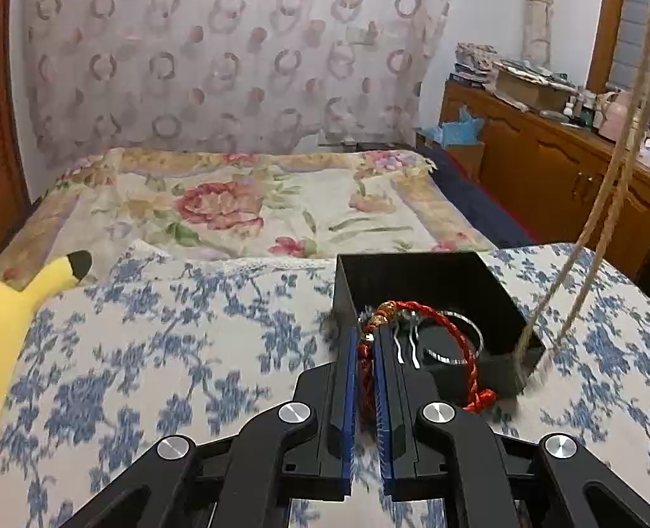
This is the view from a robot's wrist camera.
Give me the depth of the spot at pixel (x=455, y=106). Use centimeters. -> 209.8
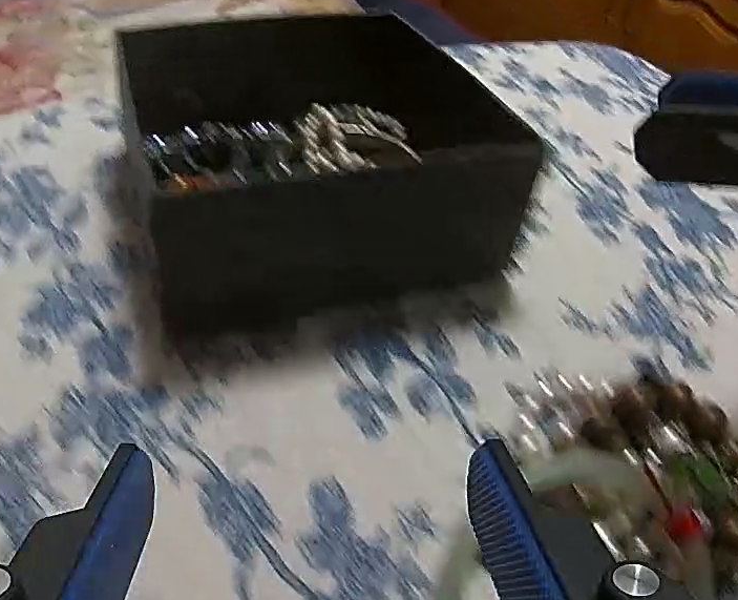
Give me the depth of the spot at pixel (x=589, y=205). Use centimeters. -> 28.9
